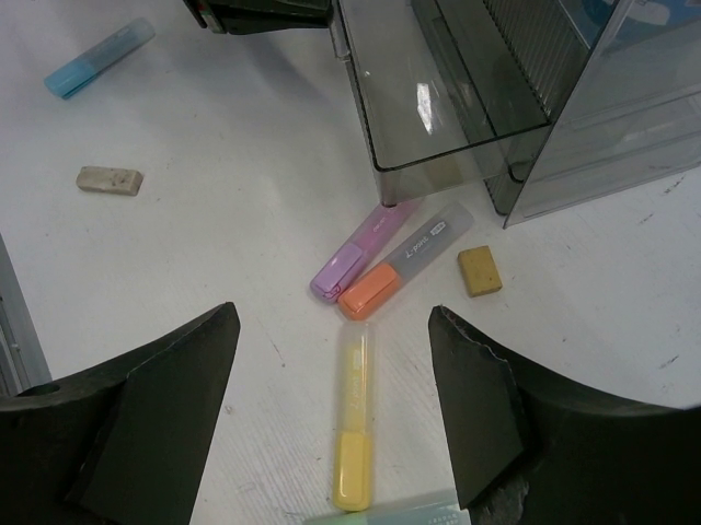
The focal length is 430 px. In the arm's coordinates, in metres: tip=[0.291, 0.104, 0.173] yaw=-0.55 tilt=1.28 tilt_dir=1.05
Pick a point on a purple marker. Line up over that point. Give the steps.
Purple marker: at (374, 234)
Going straight down, the gripper lands at: (362, 377)
Gap right in the image ≈ 0.009 m
Gap up in the image ≈ 0.104 m
Image right, in the arm's axes = (cos(yaw), sin(yaw)) = (cos(-0.55), sin(-0.55)) = (0.853, -0.523)
Image up, in the arm's axes = (-sin(yaw), cos(yaw)) = (0.523, 0.853)
Move = gap right * image right + gap up * image up = 0.009 * (0.853, -0.523) + 0.104 * (0.523, 0.853) = (0.062, 0.084) m
New position = tip + move = (0.291, 0.104) + (0.062, 0.084) = (0.353, 0.188) m
Distance to move = sqrt(0.062^2 + 0.084^2) = 0.104 m
Already lined up (within 0.02 m)? 0.104 >= 0.02, so no
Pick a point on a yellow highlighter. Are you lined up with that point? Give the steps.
Yellow highlighter: at (354, 440)
Going straight down, the gripper lands at: (362, 377)
Gap right in the image ≈ -0.006 m
Gap up in the image ≈ -0.039 m
Image right, in the arm's axes = (cos(yaw), sin(yaw)) = (cos(-0.55), sin(-0.55)) = (0.853, -0.523)
Image up, in the arm's axes = (-sin(yaw), cos(yaw)) = (0.523, 0.853)
Move = gap right * image right + gap up * image up = -0.006 * (0.853, -0.523) + (-0.039) * (0.523, 0.853) = (-0.026, -0.030) m
New position = tip + move = (0.291, 0.104) + (-0.026, -0.030) = (0.265, 0.074) m
Distance to move = sqrt((-0.026)^2 + (-0.030)^2) = 0.040 m
Lined up (within 0.02 m)? 0.040 >= 0.02, so no
